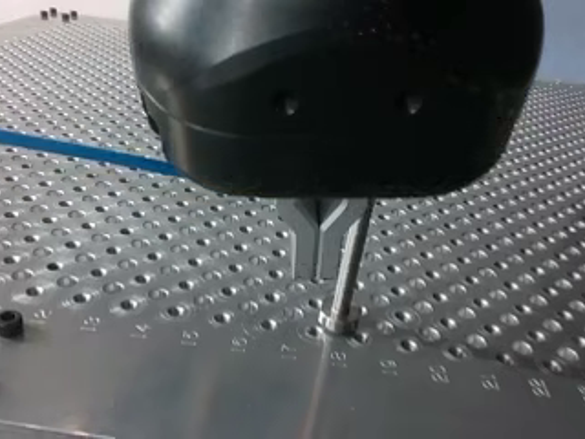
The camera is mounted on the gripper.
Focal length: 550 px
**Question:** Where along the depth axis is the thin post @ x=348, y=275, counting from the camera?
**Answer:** I'd say 22.8 centimetres.

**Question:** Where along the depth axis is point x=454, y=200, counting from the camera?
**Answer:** I'd say 37.8 centimetres.

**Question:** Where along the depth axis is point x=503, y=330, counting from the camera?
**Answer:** I'd say 25.4 centimetres.

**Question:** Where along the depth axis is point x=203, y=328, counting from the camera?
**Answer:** I'd say 22.6 centimetres.

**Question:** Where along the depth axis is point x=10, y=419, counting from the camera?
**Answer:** I'd say 17.3 centimetres.

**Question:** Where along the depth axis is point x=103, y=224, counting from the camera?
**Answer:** I'd say 28.9 centimetres.

